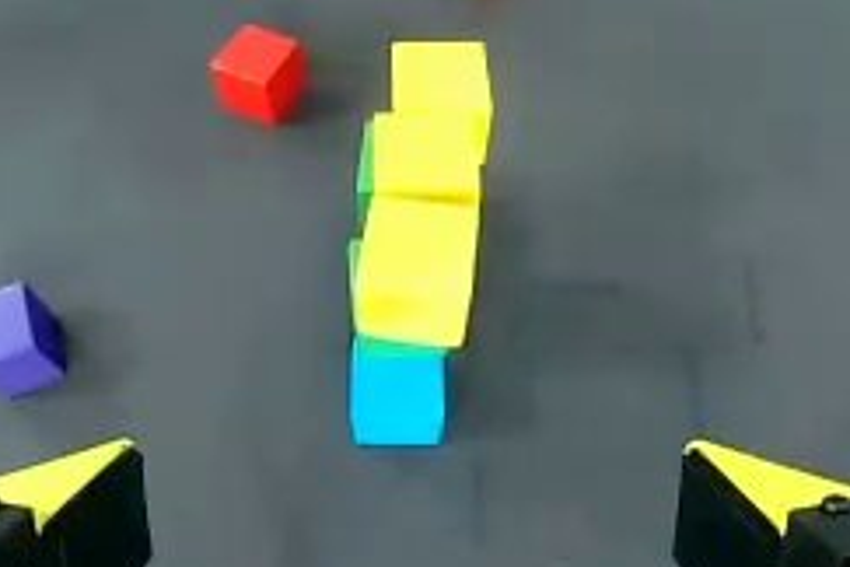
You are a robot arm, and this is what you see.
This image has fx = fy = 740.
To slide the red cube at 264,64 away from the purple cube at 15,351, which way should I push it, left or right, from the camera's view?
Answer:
Right.
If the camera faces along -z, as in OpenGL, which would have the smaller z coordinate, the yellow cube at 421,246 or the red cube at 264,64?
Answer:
The red cube.
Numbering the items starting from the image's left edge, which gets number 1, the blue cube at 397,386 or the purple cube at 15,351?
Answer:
The purple cube.
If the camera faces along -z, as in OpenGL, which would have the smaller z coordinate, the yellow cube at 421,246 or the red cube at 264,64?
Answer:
The red cube.
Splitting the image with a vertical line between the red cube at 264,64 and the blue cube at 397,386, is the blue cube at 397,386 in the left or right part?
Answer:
Right.
